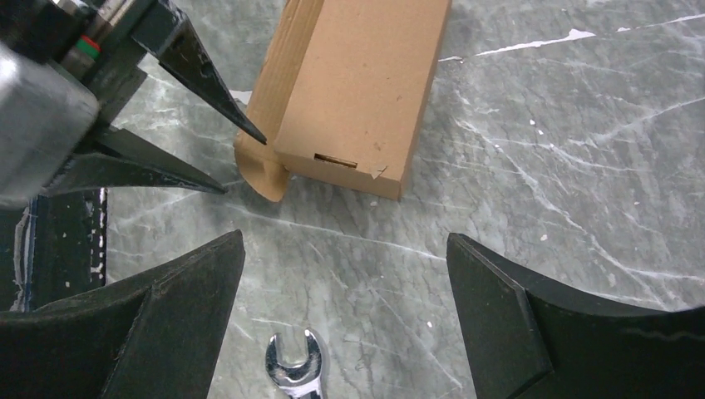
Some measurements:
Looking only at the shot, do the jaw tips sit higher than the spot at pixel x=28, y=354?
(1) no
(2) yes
2
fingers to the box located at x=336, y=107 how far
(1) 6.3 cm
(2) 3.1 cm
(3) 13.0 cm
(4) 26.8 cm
3
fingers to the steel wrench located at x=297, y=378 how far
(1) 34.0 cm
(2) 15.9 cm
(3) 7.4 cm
2
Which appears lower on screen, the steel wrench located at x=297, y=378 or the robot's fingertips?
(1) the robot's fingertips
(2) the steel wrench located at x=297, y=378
2
